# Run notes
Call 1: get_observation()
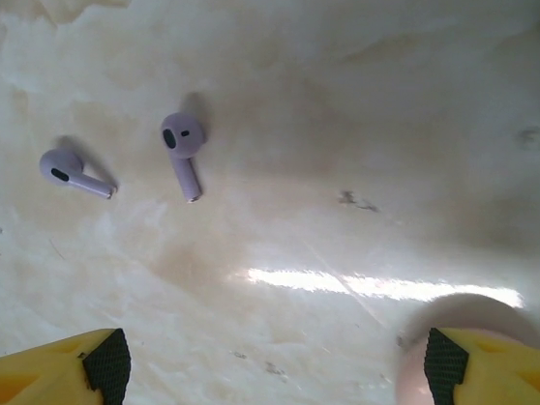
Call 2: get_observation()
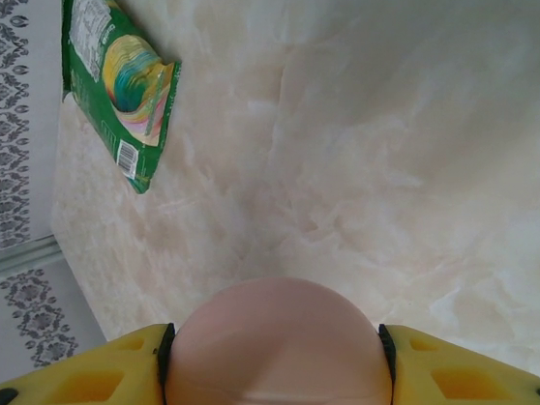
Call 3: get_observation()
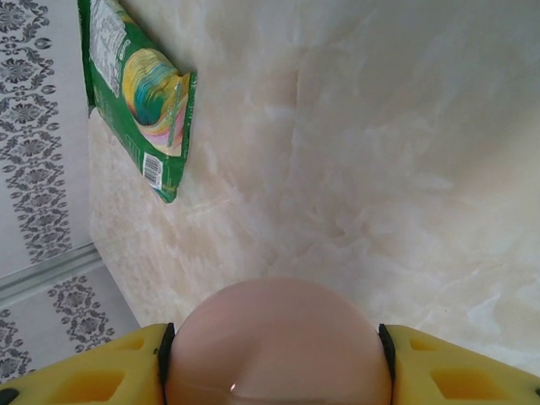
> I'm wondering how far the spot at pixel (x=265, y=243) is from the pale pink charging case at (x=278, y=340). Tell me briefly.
Approximately 20 cm.
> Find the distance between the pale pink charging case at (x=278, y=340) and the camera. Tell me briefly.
About 7 cm from the camera.
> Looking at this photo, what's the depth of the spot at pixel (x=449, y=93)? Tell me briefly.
14 cm, roughly.
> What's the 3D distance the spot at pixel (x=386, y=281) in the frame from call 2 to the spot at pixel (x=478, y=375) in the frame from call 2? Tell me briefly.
About 13 cm apart.
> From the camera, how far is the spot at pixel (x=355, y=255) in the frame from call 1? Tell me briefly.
Depth: 13 cm.
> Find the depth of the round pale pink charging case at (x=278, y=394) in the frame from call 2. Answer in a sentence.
The camera is 7 cm from the round pale pink charging case at (x=278, y=394) in the frame from call 2.
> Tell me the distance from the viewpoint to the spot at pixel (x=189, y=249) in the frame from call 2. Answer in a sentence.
The camera is 34 cm from the spot at pixel (x=189, y=249) in the frame from call 2.
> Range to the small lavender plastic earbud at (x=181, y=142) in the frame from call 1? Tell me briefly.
Close to 13 cm.
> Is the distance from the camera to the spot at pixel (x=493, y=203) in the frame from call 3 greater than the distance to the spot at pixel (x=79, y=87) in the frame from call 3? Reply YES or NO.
NO
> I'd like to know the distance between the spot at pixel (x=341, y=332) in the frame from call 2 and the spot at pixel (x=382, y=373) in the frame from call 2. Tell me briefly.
Around 1 cm.
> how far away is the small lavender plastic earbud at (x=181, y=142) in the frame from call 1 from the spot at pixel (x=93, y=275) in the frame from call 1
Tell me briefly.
My estimate is 9 cm.
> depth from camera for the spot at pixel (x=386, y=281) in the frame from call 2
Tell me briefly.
Around 19 cm.
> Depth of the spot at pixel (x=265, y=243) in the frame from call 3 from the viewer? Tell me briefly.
Somewhere near 28 cm.
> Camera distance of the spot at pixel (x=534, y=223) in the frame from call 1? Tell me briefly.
11 cm from the camera.
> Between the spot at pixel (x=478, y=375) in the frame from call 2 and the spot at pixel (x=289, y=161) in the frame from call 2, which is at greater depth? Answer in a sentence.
The spot at pixel (x=289, y=161) in the frame from call 2 sits farther back.
